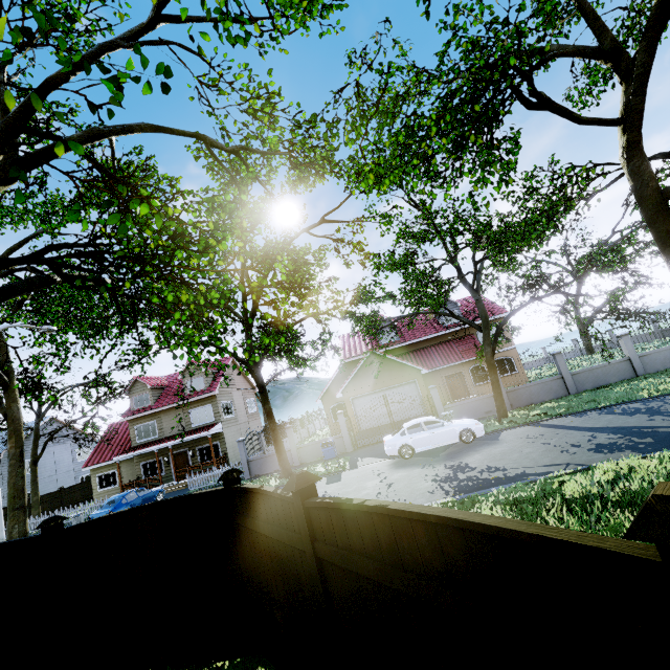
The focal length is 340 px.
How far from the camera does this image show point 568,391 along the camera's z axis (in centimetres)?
1911

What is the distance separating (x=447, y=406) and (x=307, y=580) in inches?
713

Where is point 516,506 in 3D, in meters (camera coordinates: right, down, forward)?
(3.92, 3.69, 7.23)

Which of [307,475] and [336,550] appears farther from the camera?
[307,475]

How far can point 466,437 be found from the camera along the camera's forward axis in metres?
14.7

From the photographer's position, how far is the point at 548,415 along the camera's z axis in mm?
15938

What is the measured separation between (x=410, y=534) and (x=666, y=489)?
4.74ft

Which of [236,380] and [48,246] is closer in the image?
[48,246]

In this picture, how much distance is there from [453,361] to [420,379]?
498 cm

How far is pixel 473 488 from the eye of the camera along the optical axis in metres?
9.48

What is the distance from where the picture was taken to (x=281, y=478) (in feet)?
58.8

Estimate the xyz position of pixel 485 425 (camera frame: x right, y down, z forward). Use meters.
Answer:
(7.73, 4.66, 17.23)

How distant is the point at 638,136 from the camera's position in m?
6.54

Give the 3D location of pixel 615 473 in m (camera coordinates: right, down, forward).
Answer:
(6.14, 3.04, 7.35)

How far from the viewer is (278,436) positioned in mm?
18406

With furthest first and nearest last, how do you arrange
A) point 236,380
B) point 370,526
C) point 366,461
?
point 236,380 → point 366,461 → point 370,526

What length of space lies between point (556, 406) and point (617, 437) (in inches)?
252

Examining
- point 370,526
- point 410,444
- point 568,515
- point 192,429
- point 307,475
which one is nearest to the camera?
point 370,526

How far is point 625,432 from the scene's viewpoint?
10.5 m

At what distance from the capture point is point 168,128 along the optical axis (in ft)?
31.0

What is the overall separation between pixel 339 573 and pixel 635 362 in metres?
23.1

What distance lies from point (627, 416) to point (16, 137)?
1651 centimetres

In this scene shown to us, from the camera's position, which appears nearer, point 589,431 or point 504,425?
point 589,431
